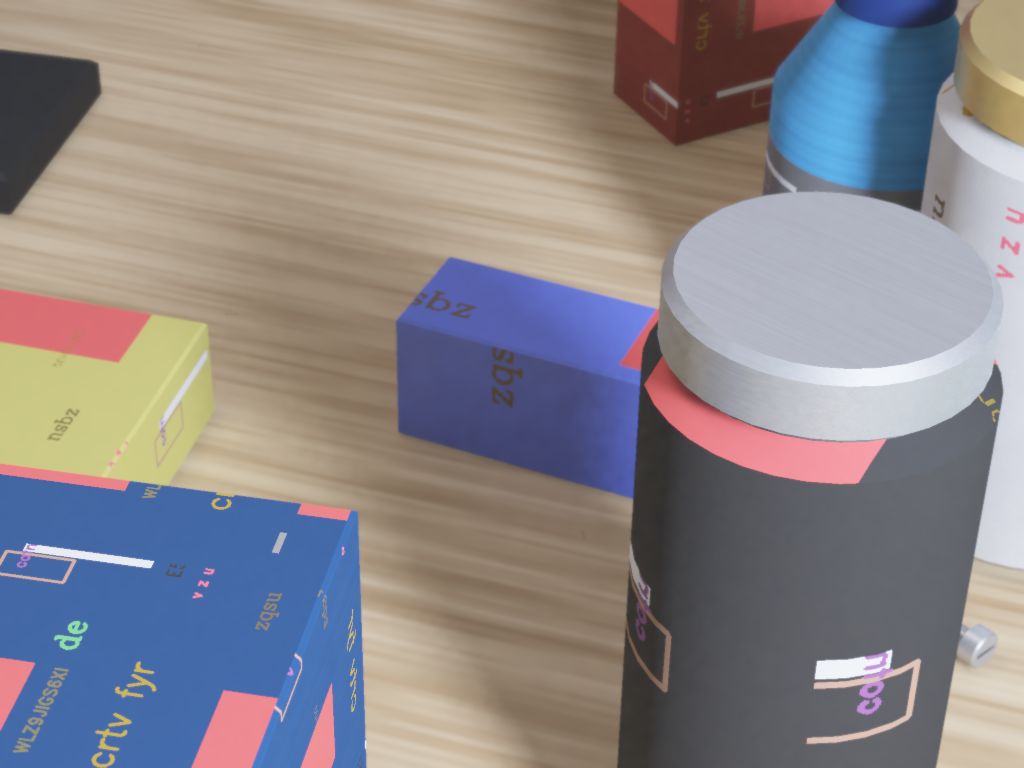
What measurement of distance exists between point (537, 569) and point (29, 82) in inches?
10.37

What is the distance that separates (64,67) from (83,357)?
0.590ft

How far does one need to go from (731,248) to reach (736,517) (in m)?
0.05

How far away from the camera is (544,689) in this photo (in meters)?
0.51

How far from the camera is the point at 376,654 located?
0.52m

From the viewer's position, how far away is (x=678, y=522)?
0.39 metres

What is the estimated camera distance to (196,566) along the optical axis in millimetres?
304

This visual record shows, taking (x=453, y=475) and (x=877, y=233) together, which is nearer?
(x=877, y=233)

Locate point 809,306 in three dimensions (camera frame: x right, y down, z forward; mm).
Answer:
(50, -13, 376)

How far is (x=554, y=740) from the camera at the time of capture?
1.637 ft

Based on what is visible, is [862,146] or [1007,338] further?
[862,146]

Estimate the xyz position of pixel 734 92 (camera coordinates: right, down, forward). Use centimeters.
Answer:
(7.0, -9.1, 70.6)

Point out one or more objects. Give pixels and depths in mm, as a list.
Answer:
- jar (807, 487): 371 mm

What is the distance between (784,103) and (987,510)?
0.11 metres

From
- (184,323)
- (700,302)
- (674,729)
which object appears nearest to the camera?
(700,302)

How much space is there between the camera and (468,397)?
57.0cm

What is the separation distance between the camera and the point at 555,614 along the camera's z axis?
0.53 meters

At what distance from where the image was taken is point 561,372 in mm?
553
